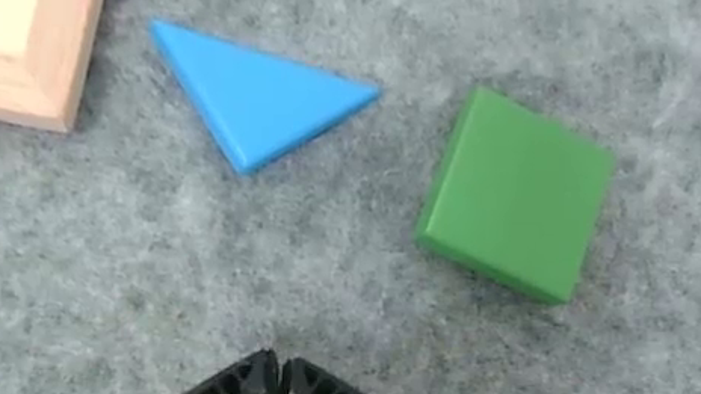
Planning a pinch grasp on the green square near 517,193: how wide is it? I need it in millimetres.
Around 36 millimetres across.
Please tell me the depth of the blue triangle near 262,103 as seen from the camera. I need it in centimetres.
13.6 centimetres or so.
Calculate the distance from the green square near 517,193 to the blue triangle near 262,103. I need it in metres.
About 0.056 metres, straight-line.
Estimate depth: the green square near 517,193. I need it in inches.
5.6 inches, roughly.
